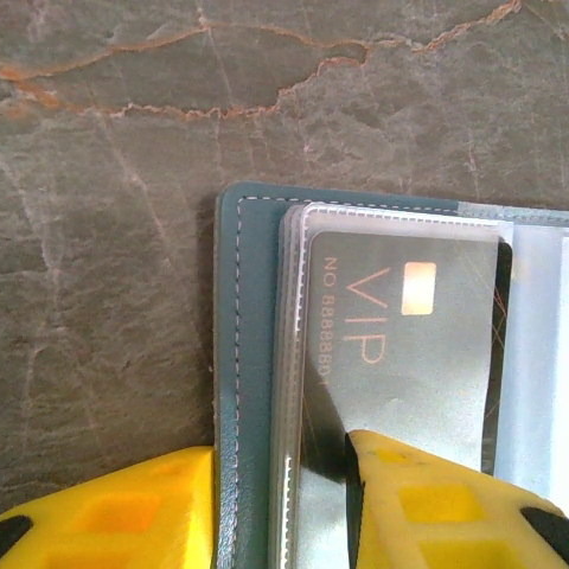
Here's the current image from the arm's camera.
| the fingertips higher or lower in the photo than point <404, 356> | lower |
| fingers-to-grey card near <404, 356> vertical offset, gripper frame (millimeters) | up: 16 |
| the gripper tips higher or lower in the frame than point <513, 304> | lower |
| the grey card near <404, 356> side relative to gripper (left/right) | right |
